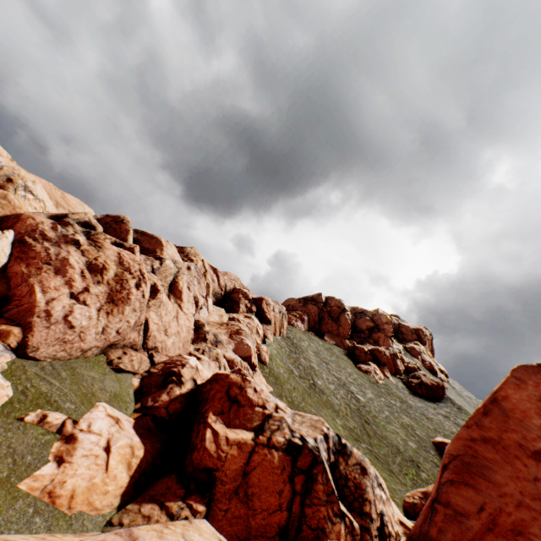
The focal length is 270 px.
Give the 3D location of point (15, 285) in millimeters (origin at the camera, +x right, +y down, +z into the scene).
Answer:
(-11365, 660, 12062)

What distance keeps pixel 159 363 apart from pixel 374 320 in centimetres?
6772

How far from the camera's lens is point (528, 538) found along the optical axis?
10.7 metres

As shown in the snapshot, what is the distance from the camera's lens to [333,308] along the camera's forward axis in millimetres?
65750

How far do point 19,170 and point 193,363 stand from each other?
70.9 meters

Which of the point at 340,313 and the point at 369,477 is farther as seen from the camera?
the point at 340,313

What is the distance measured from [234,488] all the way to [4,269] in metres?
13.9

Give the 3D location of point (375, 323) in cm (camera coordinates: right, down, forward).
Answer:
(2850, 1431, 7325)

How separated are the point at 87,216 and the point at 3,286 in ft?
22.8

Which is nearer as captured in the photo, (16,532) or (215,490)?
(16,532)

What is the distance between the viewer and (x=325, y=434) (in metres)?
13.6

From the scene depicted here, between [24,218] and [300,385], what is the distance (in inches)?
1229

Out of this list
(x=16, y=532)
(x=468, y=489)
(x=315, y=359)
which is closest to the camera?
(x=16, y=532)

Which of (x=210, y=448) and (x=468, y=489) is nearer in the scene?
(x=210, y=448)

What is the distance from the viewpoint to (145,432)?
11773 mm

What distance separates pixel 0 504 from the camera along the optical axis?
23.7ft

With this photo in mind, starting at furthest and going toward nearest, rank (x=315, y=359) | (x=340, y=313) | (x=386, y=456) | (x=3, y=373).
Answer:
1. (x=340, y=313)
2. (x=315, y=359)
3. (x=386, y=456)
4. (x=3, y=373)

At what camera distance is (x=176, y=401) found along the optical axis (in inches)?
529

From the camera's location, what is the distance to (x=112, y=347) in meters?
13.9

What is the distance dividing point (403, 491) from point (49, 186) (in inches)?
4046

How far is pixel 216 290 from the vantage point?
4244 cm

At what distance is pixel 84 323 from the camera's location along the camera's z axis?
1266 centimetres

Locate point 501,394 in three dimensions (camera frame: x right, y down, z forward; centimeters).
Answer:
(1202, 644, 1406)
